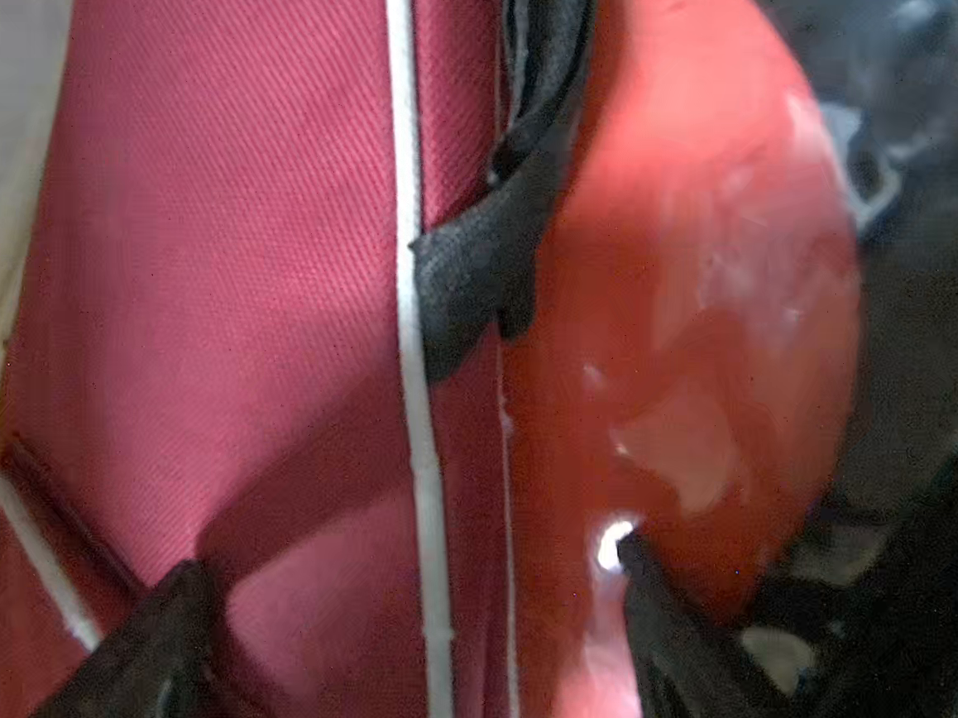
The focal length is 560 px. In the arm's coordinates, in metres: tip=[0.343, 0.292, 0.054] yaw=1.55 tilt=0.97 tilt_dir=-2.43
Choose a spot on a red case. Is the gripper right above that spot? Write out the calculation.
Red case: pixel (239, 179)
Going straight down, the gripper lands at: (433, 599)
Gap right in the picture ≈ -0.008 m
Gap up in the picture ≈ 0.063 m
Picture right, in the arm's axes = (cos(yaw), sin(yaw)) = (cos(1.55), sin(1.55)) = (0.021, 1.000)
Picture up, in the arm's axes = (-sin(yaw), cos(yaw)) = (-1.000, 0.021)
Move = gap right * picture right + gap up * picture up = -0.008 * (0.021, 1.000) + 0.063 * (-1.000, 0.021) = (-0.063, -0.007) m
New position = tip + move = (0.343, 0.292) + (-0.063, -0.007) = (0.280, 0.285) m
Length of the move = sqrt((-0.063)^2 + (-0.007)^2) = 0.063 m
Lined up (within 0.02 m)? 0.063 >= 0.02, so no
